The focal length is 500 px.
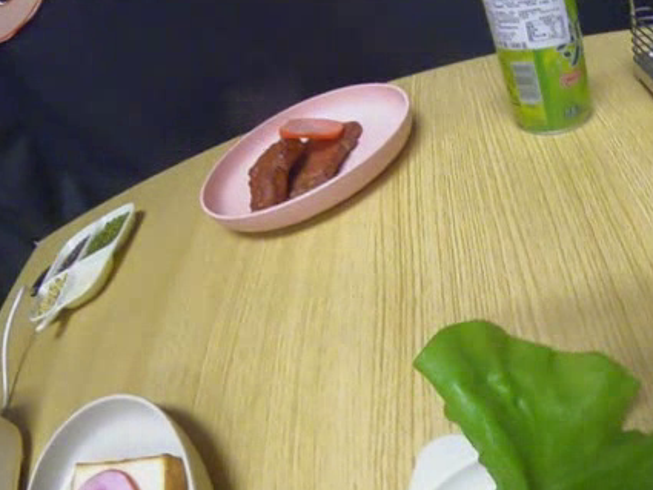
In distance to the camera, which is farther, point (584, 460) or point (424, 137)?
point (424, 137)

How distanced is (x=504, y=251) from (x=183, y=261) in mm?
302

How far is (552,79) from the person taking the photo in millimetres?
300

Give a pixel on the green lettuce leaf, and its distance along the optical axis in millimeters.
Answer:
[555,426], 135 millimeters

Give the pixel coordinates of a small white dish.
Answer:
(85, 261)

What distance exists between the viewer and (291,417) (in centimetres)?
26.2

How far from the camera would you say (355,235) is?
0.358 meters

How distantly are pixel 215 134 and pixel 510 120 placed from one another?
20.79 inches

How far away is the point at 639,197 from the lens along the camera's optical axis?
25.3 centimetres

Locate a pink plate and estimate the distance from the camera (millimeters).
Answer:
[366,135], 466 millimeters

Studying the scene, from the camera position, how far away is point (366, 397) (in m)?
0.247

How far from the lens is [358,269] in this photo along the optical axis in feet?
1.077

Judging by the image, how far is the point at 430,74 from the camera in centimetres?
52.9

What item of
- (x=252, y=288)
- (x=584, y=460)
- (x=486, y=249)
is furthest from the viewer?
(x=252, y=288)

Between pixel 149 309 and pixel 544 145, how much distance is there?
0.358 meters

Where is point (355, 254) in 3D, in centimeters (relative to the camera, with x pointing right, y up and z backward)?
(2.0, -0.7, -34.3)

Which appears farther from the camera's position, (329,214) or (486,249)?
(329,214)

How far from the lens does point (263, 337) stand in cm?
32.4

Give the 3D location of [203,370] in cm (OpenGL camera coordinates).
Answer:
(-8.9, -9.2, -33.1)

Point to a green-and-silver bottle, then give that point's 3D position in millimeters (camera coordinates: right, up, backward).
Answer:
(533, 25), at (114, 163, -272)

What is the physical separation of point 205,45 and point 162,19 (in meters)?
0.091
